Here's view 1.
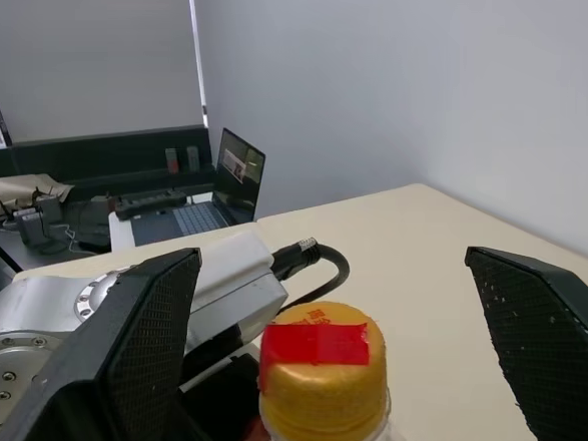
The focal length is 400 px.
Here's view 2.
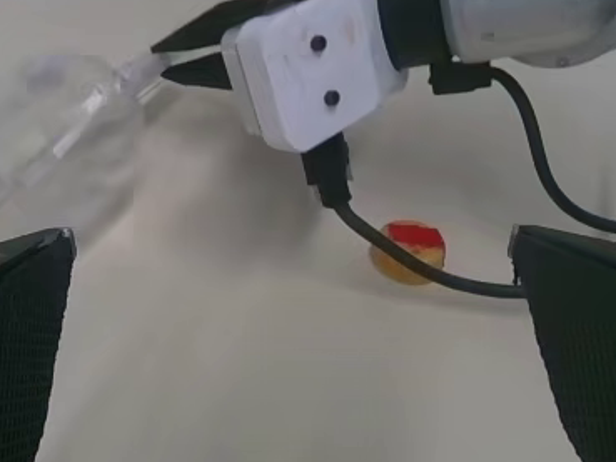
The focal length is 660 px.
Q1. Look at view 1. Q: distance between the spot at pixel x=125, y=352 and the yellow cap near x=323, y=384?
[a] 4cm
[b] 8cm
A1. a

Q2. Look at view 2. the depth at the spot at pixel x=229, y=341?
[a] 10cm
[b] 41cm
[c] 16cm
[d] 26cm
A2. d

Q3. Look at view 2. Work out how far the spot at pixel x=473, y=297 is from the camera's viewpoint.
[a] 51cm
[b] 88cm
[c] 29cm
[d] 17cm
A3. c

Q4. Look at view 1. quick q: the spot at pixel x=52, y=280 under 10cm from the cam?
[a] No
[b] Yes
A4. a

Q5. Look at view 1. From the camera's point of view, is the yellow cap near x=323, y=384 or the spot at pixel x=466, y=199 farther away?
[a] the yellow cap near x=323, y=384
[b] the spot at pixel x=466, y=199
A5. b

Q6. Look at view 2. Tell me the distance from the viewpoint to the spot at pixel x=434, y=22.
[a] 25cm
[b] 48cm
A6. a

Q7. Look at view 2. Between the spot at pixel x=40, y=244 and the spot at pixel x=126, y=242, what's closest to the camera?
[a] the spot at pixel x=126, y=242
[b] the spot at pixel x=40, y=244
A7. b

